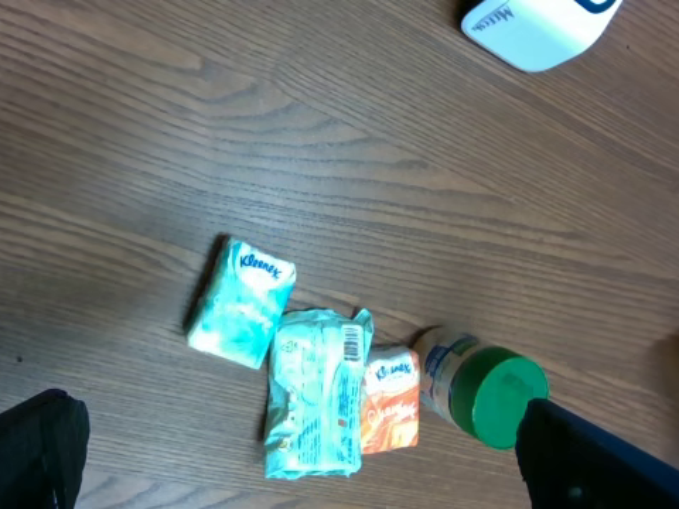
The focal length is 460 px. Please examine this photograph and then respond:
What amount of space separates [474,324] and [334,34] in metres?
0.26

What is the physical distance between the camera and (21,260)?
0.26 meters

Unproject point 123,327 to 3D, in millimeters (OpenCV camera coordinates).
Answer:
(-142, 48, 289)

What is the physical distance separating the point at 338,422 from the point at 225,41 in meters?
0.27

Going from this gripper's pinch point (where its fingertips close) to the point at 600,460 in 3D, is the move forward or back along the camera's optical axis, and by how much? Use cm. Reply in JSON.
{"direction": "back", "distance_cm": 2.0}

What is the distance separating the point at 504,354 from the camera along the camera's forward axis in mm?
326

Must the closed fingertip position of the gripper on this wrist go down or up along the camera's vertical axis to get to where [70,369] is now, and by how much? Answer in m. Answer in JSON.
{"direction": "down", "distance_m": 0.040}

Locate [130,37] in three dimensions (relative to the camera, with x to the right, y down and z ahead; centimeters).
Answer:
(-12.9, -13.5, 27.3)

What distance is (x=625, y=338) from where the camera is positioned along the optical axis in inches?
19.41

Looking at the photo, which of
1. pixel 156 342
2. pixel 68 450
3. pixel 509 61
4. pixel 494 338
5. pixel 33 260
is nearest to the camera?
pixel 68 450

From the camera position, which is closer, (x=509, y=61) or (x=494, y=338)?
(x=509, y=61)

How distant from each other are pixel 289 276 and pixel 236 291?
3.6cm

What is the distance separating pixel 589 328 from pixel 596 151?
0.17m

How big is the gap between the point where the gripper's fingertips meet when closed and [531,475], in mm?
49

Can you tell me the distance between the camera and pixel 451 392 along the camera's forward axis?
0.33 metres

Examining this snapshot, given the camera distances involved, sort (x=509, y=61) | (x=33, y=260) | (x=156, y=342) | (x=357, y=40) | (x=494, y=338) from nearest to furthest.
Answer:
1. (x=33, y=260)
2. (x=156, y=342)
3. (x=357, y=40)
4. (x=509, y=61)
5. (x=494, y=338)

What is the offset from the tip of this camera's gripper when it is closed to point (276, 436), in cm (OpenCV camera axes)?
(-3.4, 9.3, 22.1)

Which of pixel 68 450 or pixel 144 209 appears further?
pixel 144 209

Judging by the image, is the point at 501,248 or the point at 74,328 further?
the point at 501,248

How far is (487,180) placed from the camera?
1.307ft

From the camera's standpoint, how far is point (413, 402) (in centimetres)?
35.4

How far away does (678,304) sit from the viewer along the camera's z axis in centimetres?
52.2

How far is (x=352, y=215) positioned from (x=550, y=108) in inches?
8.34

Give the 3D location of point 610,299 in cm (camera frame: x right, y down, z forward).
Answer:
(26.6, 4.4, 47.7)

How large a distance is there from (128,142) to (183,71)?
58mm

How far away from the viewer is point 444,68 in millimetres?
369

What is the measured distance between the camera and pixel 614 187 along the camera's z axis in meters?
0.46
